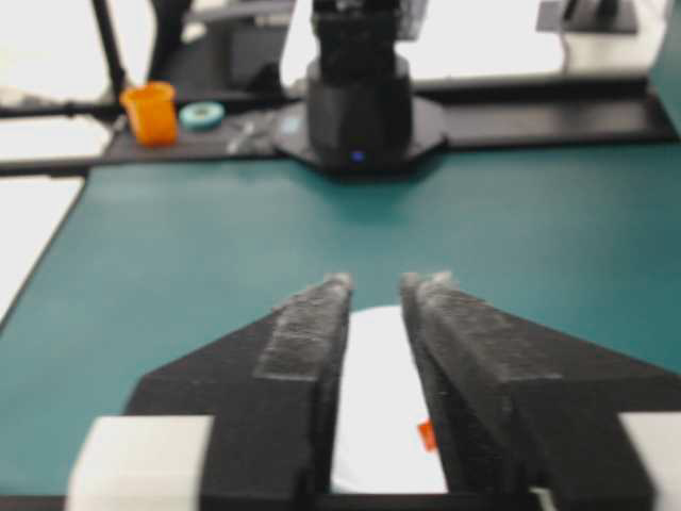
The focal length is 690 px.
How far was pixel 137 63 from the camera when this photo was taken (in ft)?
4.931

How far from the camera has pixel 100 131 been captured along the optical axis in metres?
0.892

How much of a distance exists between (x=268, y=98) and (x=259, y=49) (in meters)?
0.849

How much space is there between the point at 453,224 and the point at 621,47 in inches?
23.52

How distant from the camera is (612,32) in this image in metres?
1.140

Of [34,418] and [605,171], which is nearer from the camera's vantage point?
[34,418]

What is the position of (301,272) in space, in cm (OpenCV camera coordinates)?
(-3.1, 0.6, 62.8)

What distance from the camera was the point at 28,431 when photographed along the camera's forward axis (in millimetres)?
482

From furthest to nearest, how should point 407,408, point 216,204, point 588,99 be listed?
point 588,99, point 216,204, point 407,408

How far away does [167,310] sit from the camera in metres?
0.587

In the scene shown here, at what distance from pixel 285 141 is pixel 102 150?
22.6 cm

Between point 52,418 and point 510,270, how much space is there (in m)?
0.396

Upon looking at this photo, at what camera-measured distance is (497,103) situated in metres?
0.930

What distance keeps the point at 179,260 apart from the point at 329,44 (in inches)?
10.88

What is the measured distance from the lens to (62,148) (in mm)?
857

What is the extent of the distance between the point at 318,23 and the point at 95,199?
0.300m

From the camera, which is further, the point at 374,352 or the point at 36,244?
the point at 36,244

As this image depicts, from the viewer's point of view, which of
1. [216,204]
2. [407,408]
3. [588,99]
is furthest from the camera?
[588,99]

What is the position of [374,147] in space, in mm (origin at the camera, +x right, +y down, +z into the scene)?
(42, -133, 778)

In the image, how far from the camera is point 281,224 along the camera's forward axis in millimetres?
695

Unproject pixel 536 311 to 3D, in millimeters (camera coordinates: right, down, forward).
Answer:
(167, 38, 575)

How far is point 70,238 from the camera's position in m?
0.680

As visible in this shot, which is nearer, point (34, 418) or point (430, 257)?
point (34, 418)
